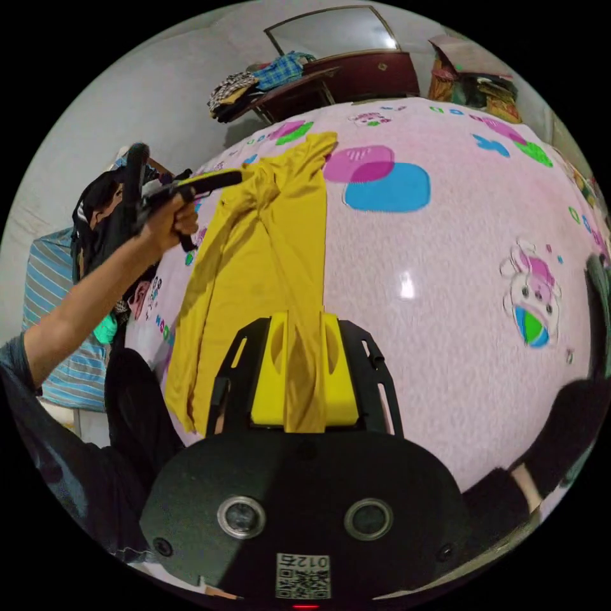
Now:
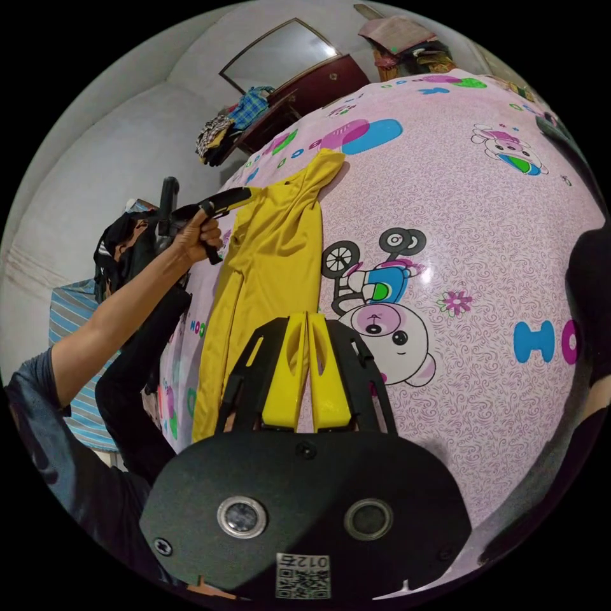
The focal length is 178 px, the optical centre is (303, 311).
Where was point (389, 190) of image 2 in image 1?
[367, 301]
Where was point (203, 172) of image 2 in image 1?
[210, 126]
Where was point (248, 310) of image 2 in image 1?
[206, 354]
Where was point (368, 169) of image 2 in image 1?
[360, 248]
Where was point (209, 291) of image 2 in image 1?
[177, 295]
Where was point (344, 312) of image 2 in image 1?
hidden
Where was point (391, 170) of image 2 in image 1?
[384, 268]
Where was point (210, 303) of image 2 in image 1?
[176, 311]
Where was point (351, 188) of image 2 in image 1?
[331, 269]
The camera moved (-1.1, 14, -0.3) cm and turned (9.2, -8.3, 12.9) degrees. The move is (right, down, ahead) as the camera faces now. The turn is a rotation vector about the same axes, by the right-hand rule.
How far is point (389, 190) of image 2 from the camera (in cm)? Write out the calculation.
Same point in image 1: (367, 301)
Lens distortion: too large to triangulate
Depth by eye ~ 16.4 cm
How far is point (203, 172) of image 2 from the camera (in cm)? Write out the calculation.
Same point in image 1: (210, 126)
Lens distortion: too large to triangulate
Depth by eye ~ 166.3 cm
